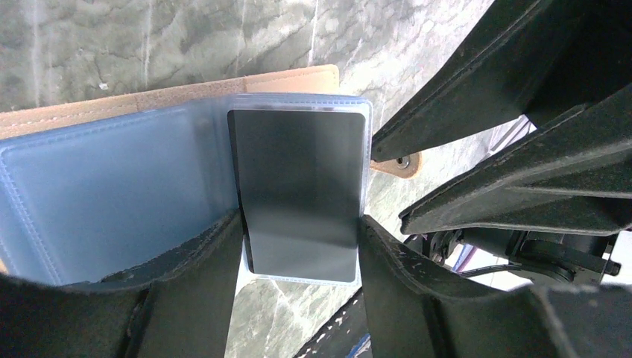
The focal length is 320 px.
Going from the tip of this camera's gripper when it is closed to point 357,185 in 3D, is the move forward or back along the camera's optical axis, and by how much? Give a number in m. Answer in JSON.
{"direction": "back", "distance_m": 0.018}

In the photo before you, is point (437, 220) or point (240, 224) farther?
point (240, 224)

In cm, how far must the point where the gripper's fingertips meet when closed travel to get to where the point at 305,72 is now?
7.2

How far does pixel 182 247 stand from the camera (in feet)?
0.323

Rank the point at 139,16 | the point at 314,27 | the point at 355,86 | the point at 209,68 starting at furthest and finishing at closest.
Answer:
the point at 355,86 > the point at 314,27 > the point at 209,68 > the point at 139,16

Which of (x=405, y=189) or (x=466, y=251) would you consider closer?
(x=405, y=189)

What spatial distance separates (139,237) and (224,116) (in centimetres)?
5.7

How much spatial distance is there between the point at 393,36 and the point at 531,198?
13.7 cm

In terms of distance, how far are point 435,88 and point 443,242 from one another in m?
0.300

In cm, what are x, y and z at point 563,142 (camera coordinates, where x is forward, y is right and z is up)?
(8.6, 6.8, 1.0)

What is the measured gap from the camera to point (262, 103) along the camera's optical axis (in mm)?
122

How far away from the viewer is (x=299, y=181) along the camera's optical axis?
0.133 m

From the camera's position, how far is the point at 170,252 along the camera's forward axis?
95 millimetres

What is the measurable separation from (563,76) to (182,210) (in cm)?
16.1

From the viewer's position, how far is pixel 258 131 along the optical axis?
0.125 meters

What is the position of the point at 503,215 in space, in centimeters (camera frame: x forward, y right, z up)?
(11.9, 7.0, -1.3)

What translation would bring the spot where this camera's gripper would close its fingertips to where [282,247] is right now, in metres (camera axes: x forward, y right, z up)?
(0.001, -0.009, -0.014)

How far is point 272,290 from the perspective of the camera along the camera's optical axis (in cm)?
19.1

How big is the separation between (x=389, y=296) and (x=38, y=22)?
0.119 metres

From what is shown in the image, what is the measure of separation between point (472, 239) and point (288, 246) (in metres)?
0.319

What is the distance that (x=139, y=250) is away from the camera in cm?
12.2

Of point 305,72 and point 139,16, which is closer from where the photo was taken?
point 139,16

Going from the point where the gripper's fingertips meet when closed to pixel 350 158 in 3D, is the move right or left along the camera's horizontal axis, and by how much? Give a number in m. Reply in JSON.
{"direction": "right", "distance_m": 0.020}

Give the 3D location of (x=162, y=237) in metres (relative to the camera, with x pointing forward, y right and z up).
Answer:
(0.128, -0.061, -0.023)

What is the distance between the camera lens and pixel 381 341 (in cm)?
9.4

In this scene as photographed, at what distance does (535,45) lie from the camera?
0.109 meters

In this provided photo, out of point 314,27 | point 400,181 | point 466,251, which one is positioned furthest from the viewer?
point 466,251
